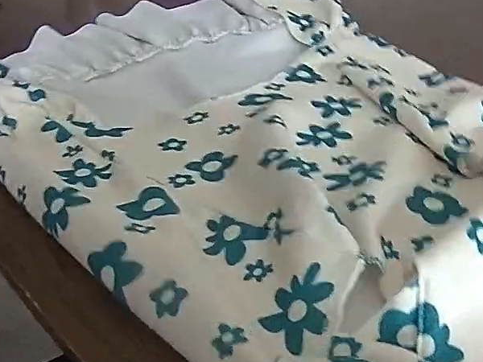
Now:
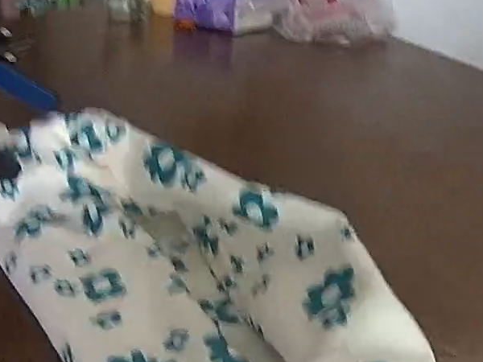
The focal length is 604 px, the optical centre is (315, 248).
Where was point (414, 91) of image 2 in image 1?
out of view
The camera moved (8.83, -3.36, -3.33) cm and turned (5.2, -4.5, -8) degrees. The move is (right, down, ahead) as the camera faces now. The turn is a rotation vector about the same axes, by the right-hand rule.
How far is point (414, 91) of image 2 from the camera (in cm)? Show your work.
Match in image 1: out of view, so can't triangulate
Depth by eye ≈ 75.4 cm
